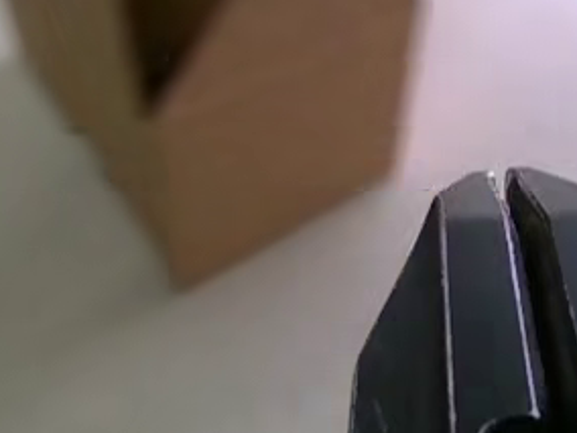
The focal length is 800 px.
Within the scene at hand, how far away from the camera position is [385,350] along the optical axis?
67mm

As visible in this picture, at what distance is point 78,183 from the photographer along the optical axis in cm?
22.0

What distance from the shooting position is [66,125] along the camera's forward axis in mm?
230

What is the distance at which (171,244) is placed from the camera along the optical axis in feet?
0.63

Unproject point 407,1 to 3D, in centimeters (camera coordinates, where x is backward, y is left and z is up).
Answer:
(-16.9, -2.6, 4.7)

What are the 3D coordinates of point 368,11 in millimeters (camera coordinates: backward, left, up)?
(-166, -17, 44)

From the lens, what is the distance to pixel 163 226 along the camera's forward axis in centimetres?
18.9

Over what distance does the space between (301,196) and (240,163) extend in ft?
0.09

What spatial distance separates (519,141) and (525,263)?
0.493ft

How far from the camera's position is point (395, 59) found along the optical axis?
0.18 m

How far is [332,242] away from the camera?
8.12 inches

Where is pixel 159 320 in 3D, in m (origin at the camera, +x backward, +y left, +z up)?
(-0.199, 0.030, -0.024)

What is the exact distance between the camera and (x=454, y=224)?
0.251 ft

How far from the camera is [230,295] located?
7.92 inches
